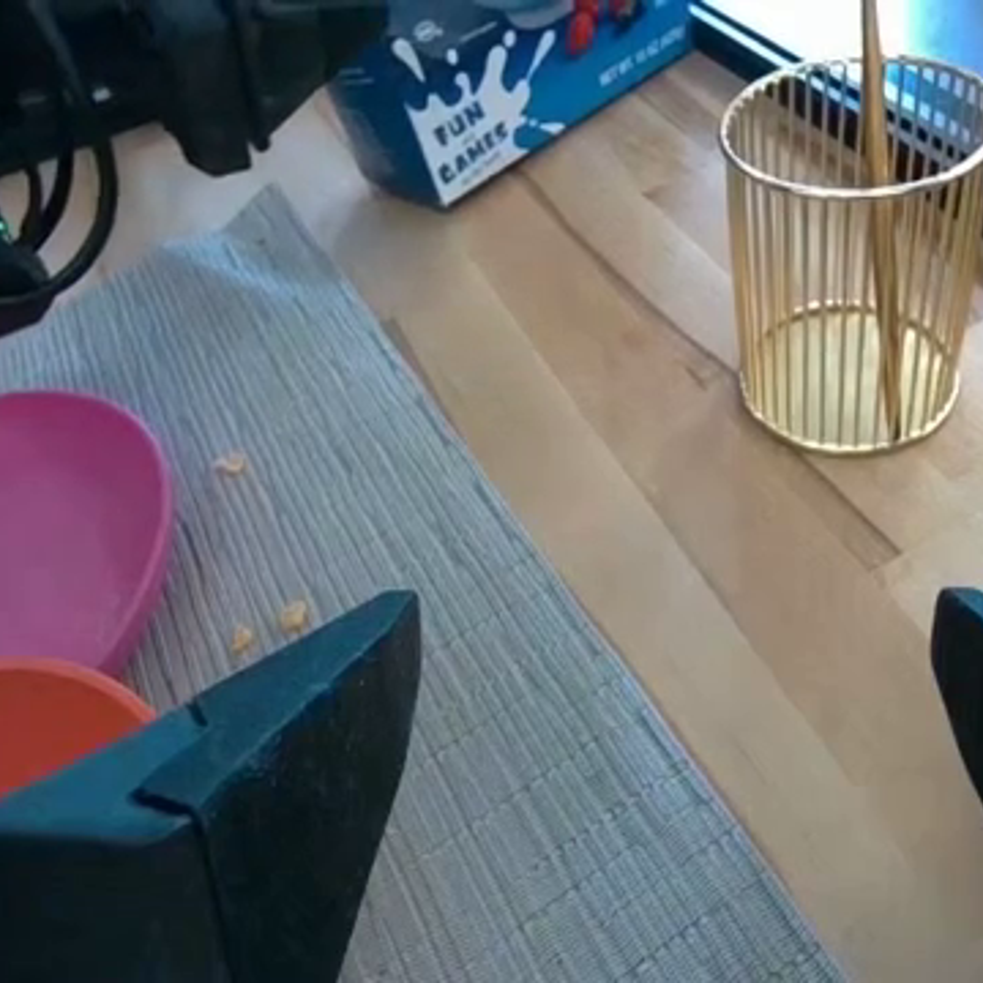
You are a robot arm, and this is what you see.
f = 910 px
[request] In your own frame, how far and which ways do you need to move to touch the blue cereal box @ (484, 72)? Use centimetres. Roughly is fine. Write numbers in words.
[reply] left seven centimetres / up nine centimetres / forward thirty-seven centimetres
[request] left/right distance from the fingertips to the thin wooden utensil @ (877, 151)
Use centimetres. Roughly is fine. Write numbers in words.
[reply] right seven centimetres
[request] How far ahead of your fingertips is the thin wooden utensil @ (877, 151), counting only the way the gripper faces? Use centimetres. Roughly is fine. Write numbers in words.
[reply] twenty centimetres
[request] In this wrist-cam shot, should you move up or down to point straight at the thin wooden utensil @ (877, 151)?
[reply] up
